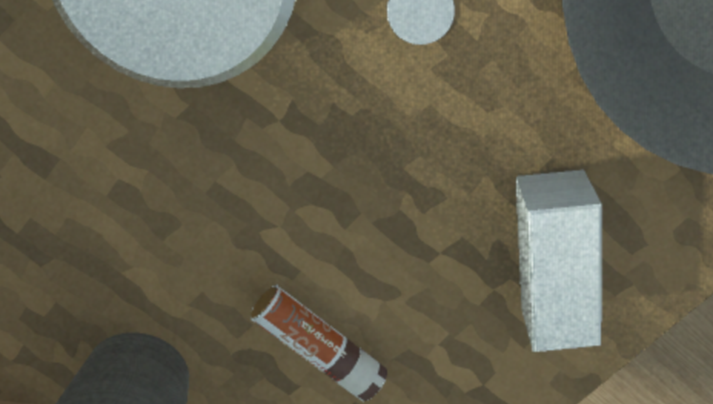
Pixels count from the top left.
Q: What is the distance between the camera and the battery at (x=318, y=343) in centimetres? A rough figure will do.
A: 40 centimetres
Q: Tell me the distance from the viewpoint to the block at (x=560, y=260). I need it in centimetres. A rough figure will do.
A: 36 centimetres
Q: The coin at (x=420, y=9) — depth in centimetres? A rough figure will do.
A: 35 centimetres
Q: The spot at (x=386, y=17) is how far from the camera in centimetres? A rough figure will do.
A: 35 centimetres
Q: Quick one: depth of the spot at (x=132, y=82) in centimetres? A rough figure will do.
A: 37 centimetres
Q: i need the depth for the spot at (x=555, y=5)
I need it in centimetres. A rough figure will do.
A: 35 centimetres
